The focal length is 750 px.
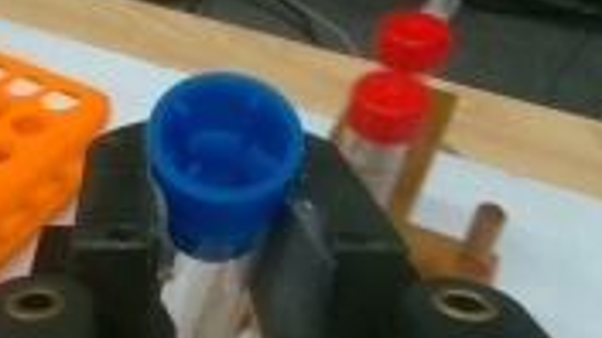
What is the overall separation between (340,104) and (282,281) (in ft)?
1.26

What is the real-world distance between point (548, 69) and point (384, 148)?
5.148ft

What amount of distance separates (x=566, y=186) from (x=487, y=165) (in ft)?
0.16

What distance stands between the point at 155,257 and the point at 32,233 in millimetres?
257

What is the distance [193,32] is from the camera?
20.20 inches

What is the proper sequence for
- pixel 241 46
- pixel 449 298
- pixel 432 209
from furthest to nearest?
1. pixel 241 46
2. pixel 432 209
3. pixel 449 298

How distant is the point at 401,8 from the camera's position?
1853 millimetres

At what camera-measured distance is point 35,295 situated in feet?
0.22

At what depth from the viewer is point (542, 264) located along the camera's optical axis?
35.3cm

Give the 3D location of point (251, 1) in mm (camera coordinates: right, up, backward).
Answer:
(-123, 409, -1827)

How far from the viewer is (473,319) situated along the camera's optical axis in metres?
0.07

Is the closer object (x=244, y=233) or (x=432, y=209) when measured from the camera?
(x=244, y=233)

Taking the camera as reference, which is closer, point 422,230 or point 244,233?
point 244,233

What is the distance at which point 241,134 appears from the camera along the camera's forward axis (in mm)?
85

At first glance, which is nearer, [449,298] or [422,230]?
[449,298]

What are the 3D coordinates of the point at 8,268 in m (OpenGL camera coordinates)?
(-0.126, -0.044, -0.307)

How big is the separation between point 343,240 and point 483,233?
19.6cm

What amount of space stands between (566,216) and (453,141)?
0.279ft

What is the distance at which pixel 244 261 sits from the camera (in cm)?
8.9

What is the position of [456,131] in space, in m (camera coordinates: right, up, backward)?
(0.086, 0.022, -0.454)

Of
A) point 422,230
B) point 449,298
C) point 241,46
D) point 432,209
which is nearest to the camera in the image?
point 449,298

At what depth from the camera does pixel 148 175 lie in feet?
0.27

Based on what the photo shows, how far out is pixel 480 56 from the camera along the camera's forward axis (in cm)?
170.8
